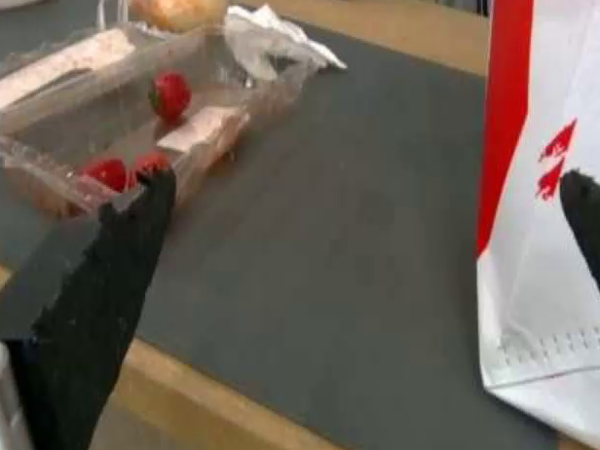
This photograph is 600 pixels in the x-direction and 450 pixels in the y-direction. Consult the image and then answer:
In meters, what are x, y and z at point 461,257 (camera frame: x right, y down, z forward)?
(0.090, 0.014, 0.258)

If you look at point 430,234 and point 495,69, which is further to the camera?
point 430,234

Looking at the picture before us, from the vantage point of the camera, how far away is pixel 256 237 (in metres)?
0.25

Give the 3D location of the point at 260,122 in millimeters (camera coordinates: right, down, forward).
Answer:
(-27, -54, 331)

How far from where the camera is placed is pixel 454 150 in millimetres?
348

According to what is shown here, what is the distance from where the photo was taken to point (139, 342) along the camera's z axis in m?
0.20

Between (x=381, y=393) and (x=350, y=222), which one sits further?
(x=350, y=222)

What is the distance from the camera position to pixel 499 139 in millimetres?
198

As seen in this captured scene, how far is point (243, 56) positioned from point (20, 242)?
0.688 feet

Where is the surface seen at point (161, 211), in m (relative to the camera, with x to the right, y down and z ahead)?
(-0.033, -0.002, 0.115)

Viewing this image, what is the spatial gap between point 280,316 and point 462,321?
0.285 ft

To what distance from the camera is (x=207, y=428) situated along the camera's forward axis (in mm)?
190

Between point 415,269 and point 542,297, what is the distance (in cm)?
7.9

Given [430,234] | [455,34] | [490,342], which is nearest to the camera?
[490,342]

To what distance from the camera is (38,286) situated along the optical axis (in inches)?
3.16

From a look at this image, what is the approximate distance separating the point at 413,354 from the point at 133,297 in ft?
0.46

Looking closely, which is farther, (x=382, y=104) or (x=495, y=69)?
(x=382, y=104)

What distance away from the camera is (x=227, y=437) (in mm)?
187

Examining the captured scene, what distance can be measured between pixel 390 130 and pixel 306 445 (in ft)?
0.74

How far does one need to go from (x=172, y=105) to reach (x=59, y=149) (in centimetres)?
6.9

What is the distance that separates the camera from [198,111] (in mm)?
325

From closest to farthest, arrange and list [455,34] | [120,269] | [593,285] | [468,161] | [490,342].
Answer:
1. [120,269]
2. [593,285]
3. [490,342]
4. [468,161]
5. [455,34]

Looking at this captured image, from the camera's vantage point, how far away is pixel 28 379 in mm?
74
